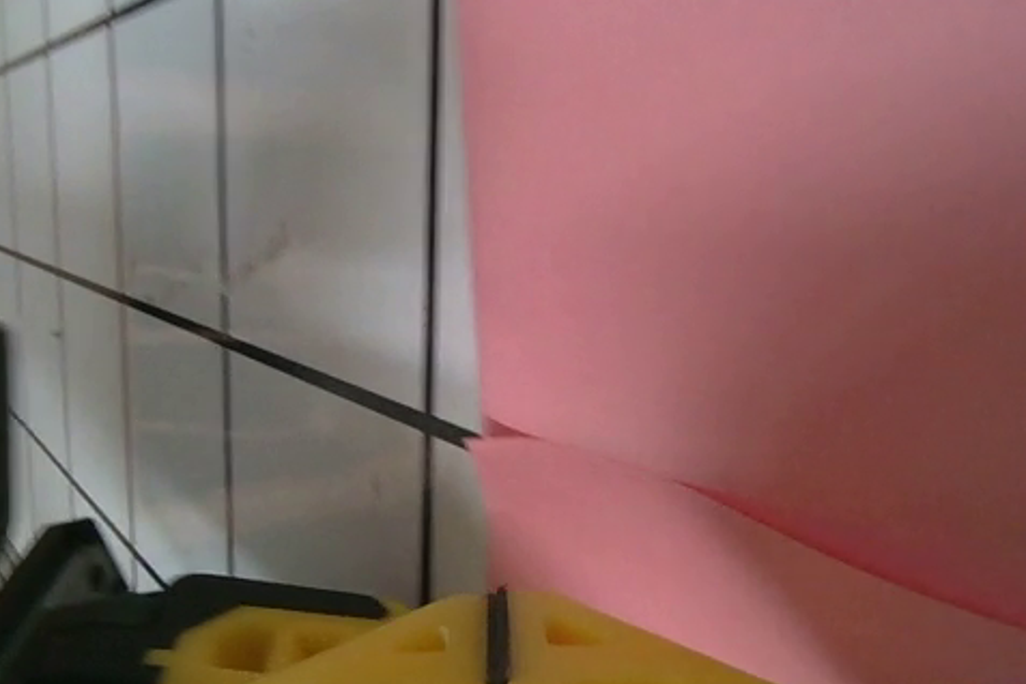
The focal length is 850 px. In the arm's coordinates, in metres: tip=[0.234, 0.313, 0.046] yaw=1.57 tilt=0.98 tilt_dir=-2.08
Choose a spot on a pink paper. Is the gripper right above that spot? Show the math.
Pink paper: pixel (928, 676)
Going straight down, the gripper lands at: (703, 569)
Gap right in the image ≈ 0.029 m
Gap up in the image ≈ -0.005 m
Image right, in the arm's axes = (cos(yaw), sin(yaw)) = (cos(1.57), sin(1.57)) = (0.001, 1.000)
Image up, in the arm's axes = (-sin(yaw), cos(yaw)) = (-1.000, 0.001)
Move = gap right · image right + gap up · image up = 0.029 · (0.001, 1.000) + (-0.005) · (-1.000, 0.001) = (0.005, 0.029) m
Goal = tip + move = (0.234, 0.313) + (0.005, 0.029) = (0.239, 0.342) m
Distance to move = √(0.005² + 0.029²) = 0.029 m
Lined up (within 0.02 m)? 0.029 ≥ 0.02, so no
